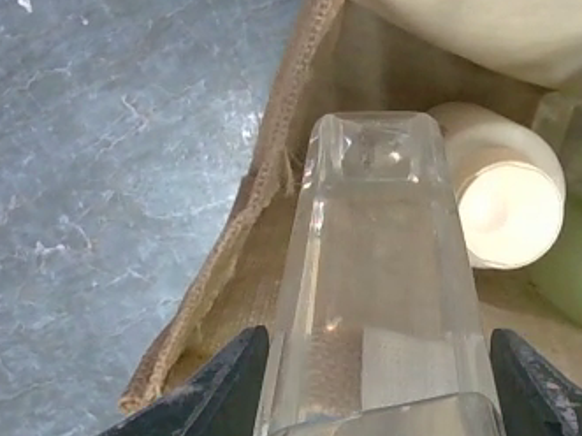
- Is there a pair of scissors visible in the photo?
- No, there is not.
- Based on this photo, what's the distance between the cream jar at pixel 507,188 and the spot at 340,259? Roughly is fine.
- Between the cream jar at pixel 507,188 and the spot at 340,259, the distance is 14 centimetres.
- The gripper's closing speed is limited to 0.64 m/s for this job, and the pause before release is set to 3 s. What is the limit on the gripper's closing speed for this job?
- 0.64 m/s.
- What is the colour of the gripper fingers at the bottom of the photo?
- Black.
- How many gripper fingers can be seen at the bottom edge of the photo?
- There are two gripper fingers visible.
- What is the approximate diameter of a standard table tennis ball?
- About 40 millimetres.
